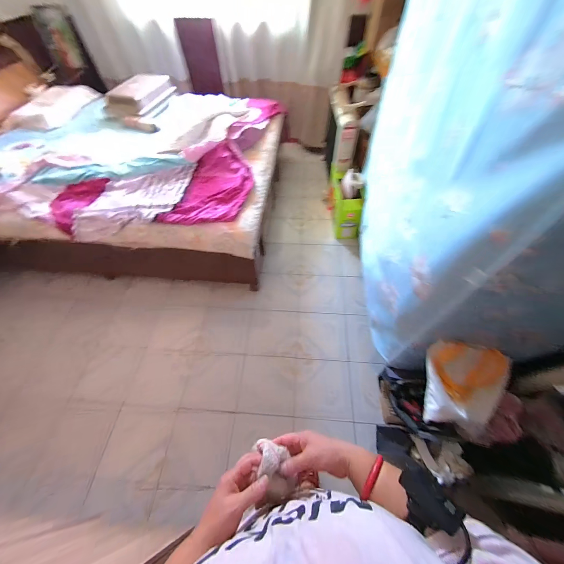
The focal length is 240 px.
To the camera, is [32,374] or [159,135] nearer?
[32,374]

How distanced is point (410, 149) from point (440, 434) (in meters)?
1.011

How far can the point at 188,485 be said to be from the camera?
3.317 feet

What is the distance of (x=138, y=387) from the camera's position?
1273mm

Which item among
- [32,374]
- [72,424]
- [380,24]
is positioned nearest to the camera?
[72,424]

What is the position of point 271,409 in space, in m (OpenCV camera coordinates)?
(-0.051, 0.628, 1.179)

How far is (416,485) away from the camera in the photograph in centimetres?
31.7

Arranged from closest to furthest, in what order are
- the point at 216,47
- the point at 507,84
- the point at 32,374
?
the point at 507,84 < the point at 32,374 < the point at 216,47

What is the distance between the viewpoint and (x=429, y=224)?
2.367 feet

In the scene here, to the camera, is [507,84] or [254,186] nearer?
[507,84]

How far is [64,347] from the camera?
1385mm

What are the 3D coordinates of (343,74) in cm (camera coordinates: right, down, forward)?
(48.0, -162.4, 187.1)

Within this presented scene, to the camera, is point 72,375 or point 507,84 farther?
point 72,375

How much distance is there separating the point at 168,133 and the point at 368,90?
1.505m

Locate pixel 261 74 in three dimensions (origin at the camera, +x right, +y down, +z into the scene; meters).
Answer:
(-0.185, -1.849, 2.139)

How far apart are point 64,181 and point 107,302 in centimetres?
72.5

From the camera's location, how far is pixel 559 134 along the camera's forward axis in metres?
0.385

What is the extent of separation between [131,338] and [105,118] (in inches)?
65.66

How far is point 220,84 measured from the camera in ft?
7.365

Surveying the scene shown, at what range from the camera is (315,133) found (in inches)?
83.42

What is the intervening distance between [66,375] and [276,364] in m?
1.151

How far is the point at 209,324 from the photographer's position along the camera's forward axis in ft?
4.868

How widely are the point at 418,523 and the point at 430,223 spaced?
685mm
